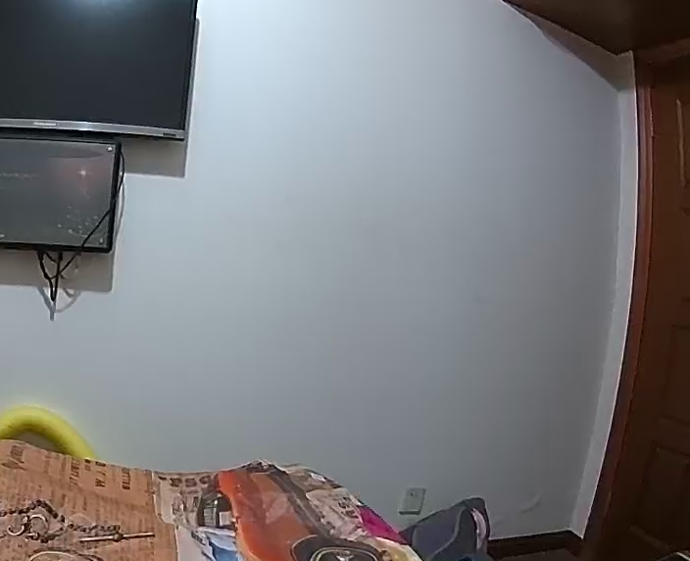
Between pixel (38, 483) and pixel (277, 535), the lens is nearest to pixel (38, 483).
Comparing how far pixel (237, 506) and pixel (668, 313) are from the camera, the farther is pixel (668, 313).
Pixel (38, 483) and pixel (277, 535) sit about 0.38 m from each other.
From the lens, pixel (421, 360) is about 1.90 m away.
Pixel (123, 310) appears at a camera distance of 1.51 m.
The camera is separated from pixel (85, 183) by 1.39 m.
